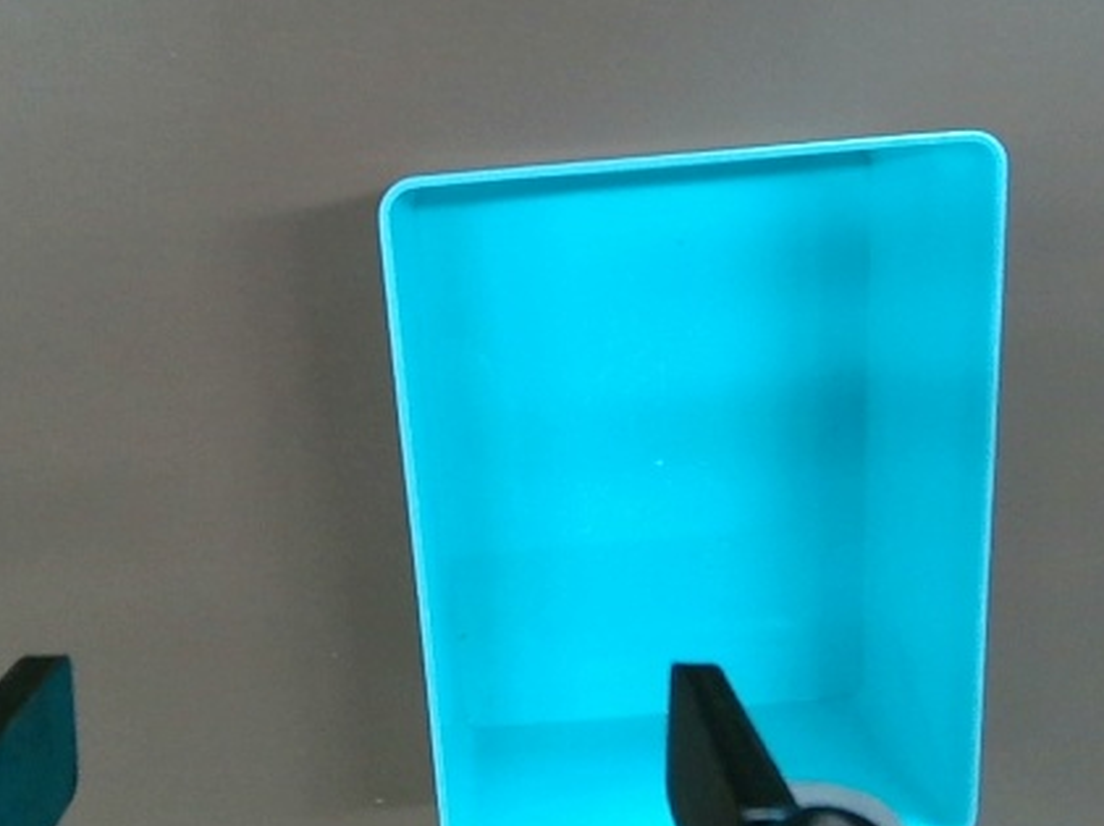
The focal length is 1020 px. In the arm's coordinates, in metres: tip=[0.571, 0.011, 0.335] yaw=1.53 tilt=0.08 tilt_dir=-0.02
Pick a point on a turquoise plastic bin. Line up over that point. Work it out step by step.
Turquoise plastic bin: at (698, 378)
Where the gripper would land: (412, 342)
Offset right in the picture: about 0.140 m
Offset up in the picture: about -0.042 m
Picture right, in the arm's axes = (cos(yaw), sin(yaw)) = (cos(1.53), sin(1.53)) = (0.041, 0.999)
Picture up, in the arm's axes = (-sin(yaw), cos(yaw)) = (-0.999, 0.041)
Move = offset right * picture right + offset up * picture up = 0.140 * (0.041, 0.999) + (-0.042) * (-0.999, 0.041) = (0.048, 0.138) m
Goal = tip + move = (0.571, 0.011) + (0.048, 0.138) = (0.619, 0.149) m
Length of the move = sqrt(0.048^2 + 0.138^2) = 0.146 m
Lined up before the move (within 0.02 m)? 0.146 >= 0.02, so no
